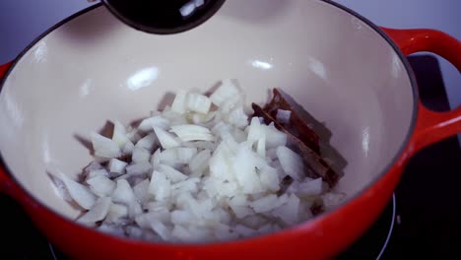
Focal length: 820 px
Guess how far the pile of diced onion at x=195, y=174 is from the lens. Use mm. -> 459
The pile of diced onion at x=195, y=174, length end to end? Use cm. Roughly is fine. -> 16
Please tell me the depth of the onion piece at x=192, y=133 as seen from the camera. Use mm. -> 479
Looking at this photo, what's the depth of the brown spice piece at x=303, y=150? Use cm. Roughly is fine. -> 47
